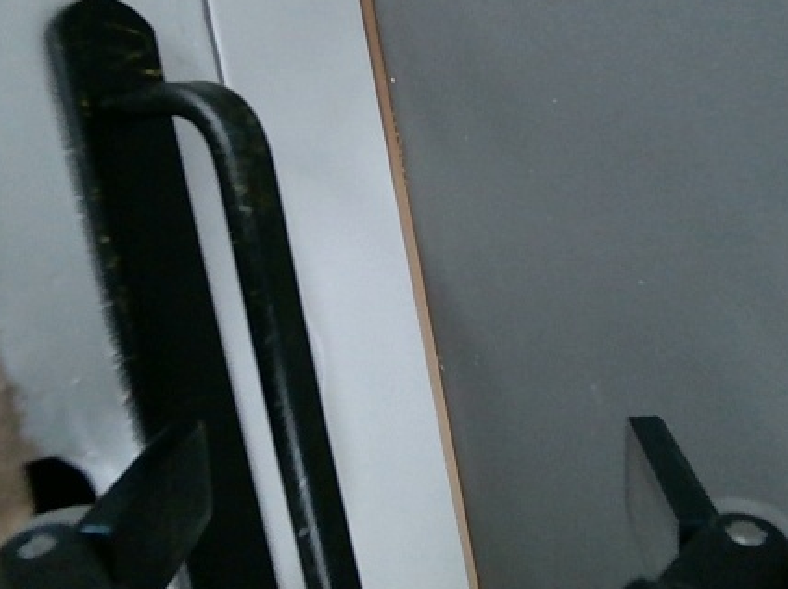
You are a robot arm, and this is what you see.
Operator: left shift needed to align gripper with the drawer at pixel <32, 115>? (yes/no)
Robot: Yes
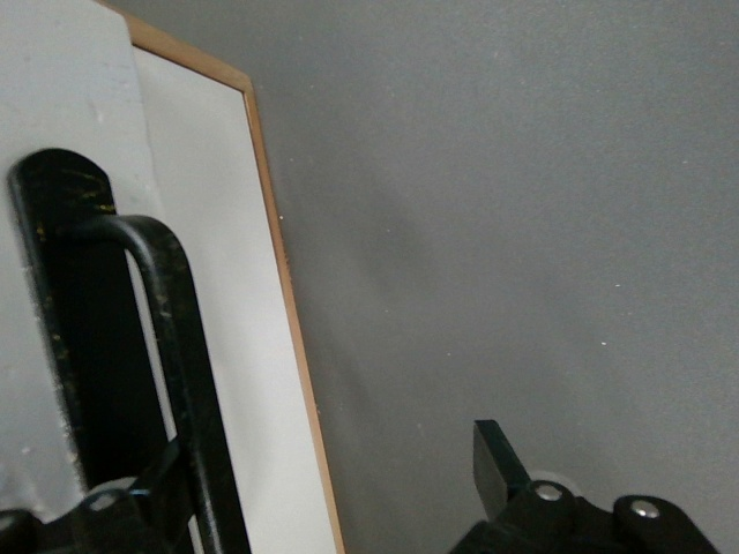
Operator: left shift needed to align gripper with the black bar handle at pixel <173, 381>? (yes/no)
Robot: Yes
